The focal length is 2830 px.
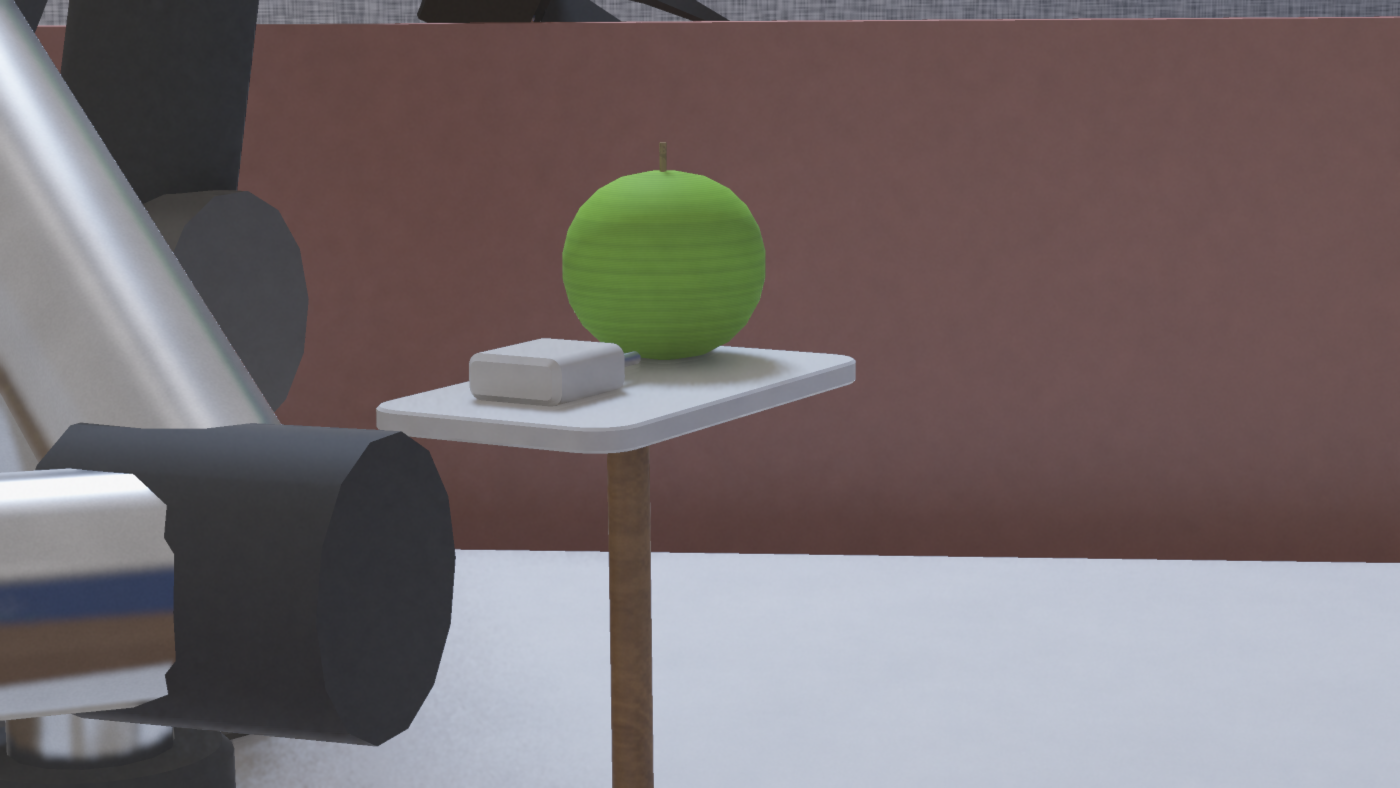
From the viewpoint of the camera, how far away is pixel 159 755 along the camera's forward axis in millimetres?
1007

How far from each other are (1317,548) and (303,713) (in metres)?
0.97

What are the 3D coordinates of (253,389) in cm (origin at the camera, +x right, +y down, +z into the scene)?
(-11.5, -0.1, 73.0)

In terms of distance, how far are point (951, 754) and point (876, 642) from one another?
0.596 feet

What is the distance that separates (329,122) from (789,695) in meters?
0.52

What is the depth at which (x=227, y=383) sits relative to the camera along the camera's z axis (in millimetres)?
721

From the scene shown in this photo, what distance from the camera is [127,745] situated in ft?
3.27

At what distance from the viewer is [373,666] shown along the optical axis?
68.9 cm

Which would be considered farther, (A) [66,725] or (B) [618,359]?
(A) [66,725]

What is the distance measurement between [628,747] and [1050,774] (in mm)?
207

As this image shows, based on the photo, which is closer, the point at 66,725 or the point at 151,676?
the point at 151,676

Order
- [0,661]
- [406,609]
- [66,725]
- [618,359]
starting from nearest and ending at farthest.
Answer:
[0,661] → [406,609] → [618,359] → [66,725]

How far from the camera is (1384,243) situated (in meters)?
1.52

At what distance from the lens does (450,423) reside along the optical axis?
0.88 meters

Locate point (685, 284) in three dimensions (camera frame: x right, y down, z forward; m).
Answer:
(-0.005, -0.037, 0.961)

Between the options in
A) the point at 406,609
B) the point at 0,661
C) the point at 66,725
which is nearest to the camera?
the point at 0,661

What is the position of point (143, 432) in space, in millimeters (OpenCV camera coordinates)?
(-138, 10, 701)

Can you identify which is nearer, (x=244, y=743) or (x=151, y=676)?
(x=151, y=676)

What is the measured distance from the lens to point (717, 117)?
154.6cm

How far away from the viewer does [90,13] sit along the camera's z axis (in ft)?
3.76

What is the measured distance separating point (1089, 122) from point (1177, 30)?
2.64 inches

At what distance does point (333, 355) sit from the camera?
62.64 inches

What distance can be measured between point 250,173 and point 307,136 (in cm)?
3.9
